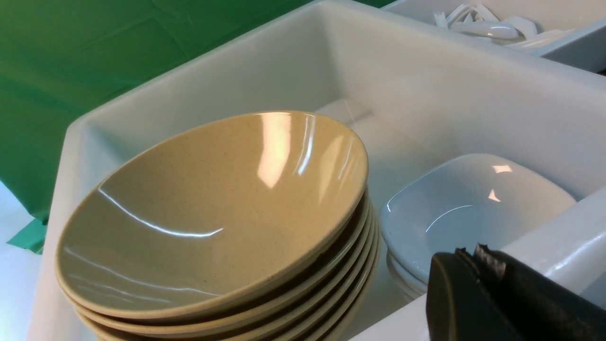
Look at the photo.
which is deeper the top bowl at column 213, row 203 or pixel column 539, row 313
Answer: The top bowl at column 213, row 203
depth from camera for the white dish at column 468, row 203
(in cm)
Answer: Around 35.2 centimeters
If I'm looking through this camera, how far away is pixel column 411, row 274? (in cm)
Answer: Around 30.7 centimeters
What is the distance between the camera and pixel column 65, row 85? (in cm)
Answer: Around 60.6 centimeters
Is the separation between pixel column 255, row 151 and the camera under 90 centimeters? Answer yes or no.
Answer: Yes
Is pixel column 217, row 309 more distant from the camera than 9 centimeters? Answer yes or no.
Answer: Yes
